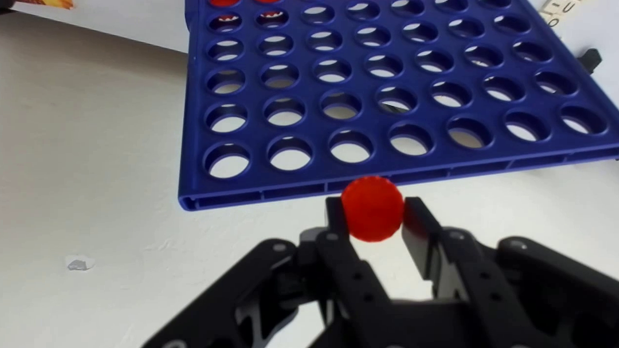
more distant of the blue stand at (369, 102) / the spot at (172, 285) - The spot at (172, 285).
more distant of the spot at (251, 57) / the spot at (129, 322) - The spot at (129, 322).
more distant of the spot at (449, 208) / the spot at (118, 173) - The spot at (449, 208).
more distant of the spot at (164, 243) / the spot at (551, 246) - The spot at (551, 246).
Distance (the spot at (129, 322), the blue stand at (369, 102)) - 25.0 cm.
